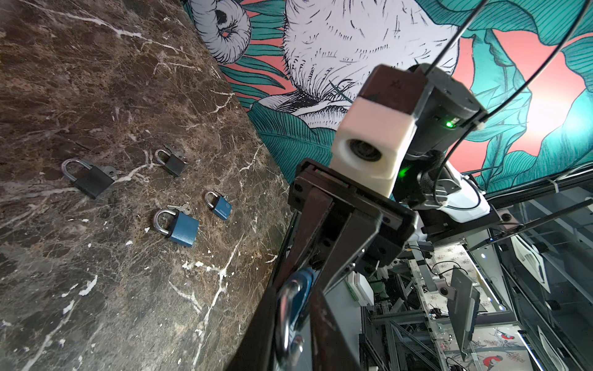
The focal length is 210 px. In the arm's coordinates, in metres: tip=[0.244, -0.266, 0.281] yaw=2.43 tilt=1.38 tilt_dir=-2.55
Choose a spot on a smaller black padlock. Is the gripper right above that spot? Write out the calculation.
Smaller black padlock: pixel (173, 163)
Spot straight below the gripper: (68, 355)
Gap right in the picture ≈ -0.005 m, ignoring height (the point only appears right of the landing spot because of the viewpoint)
Gap up in the picture ≈ 0.253 m
Picture right, in the arm's axes = (cos(yaw), sin(yaw)) = (cos(2.43), sin(2.43)) = (-0.757, 0.653)
Picture up, in the arm's axes = (-sin(yaw), cos(yaw)) = (-0.653, -0.757)
Move = gap right × picture right + gap up × picture up = -0.005 × (-0.757, 0.653) + 0.253 × (-0.653, -0.757) = (-0.161, -0.195) m
Target = tip + move = (0.244, -0.266) + (-0.161, -0.195) = (0.083, -0.461) m
Length of the move = √((-0.161)² + (-0.195)²) = 0.253 m
Lined up (within 0.02 m)? 0.253 ≥ 0.02, so no
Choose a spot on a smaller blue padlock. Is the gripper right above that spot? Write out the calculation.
Smaller blue padlock: pixel (219, 208)
Spot straight below the gripper: (68, 355)
Gap right in the picture ≈ 0.110 m
Gap up in the picture ≈ 0.231 m
Picture right, in the arm's axes = (cos(yaw), sin(yaw)) = (cos(2.43), sin(2.43)) = (-0.757, 0.653)
Picture up, in the arm's axes = (-sin(yaw), cos(yaw)) = (-0.653, -0.757)
Move = gap right × picture right + gap up × picture up = 0.110 × (-0.757, 0.653) + 0.231 × (-0.653, -0.757) = (-0.234, -0.103) m
Target = tip + move = (0.244, -0.266) + (-0.234, -0.103) = (0.010, -0.369) m
Length of the move = √((-0.234)² + (-0.103)²) = 0.256 m
Lined up (within 0.02 m)? 0.256 ≥ 0.02, so no
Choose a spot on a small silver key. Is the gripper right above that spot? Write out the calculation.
Small silver key: pixel (182, 208)
Spot straight below the gripper: (68, 355)
Gap right in the picture ≈ 0.047 m
Gap up in the picture ≈ 0.196 m
Picture right, in the arm's axes = (cos(yaw), sin(yaw)) = (cos(2.43), sin(2.43)) = (-0.757, 0.653)
Picture up, in the arm's axes = (-sin(yaw), cos(yaw)) = (-0.653, -0.757)
Move = gap right × picture right + gap up × picture up = 0.047 × (-0.757, 0.653) + 0.196 × (-0.653, -0.757) = (-0.164, -0.118) m
Target = tip + move = (0.244, -0.266) + (-0.164, -0.118) = (0.080, -0.384) m
Length of the move = √((-0.164)² + (-0.118)²) = 0.202 m
Lined up (within 0.02 m)? 0.202 ≥ 0.02, so no
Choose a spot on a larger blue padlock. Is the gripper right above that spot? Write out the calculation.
Larger blue padlock: pixel (179, 228)
Spot straight below the gripper: (68, 355)
Gap right in the picture ≈ 0.049 m
Gap up in the picture ≈ 0.154 m
Picture right, in the arm's axes = (cos(yaw), sin(yaw)) = (cos(2.43), sin(2.43)) = (-0.757, 0.653)
Picture up, in the arm's axes = (-sin(yaw), cos(yaw)) = (-0.653, -0.757)
Move = gap right × picture right + gap up × picture up = 0.049 × (-0.757, 0.653) + 0.154 × (-0.653, -0.757) = (-0.138, -0.085) m
Target = tip + move = (0.244, -0.266) + (-0.138, -0.085) = (0.106, -0.351) m
Length of the move = √((-0.138)² + (-0.085)²) = 0.162 m
Lined up (within 0.02 m)? 0.162 ≥ 0.02, so no
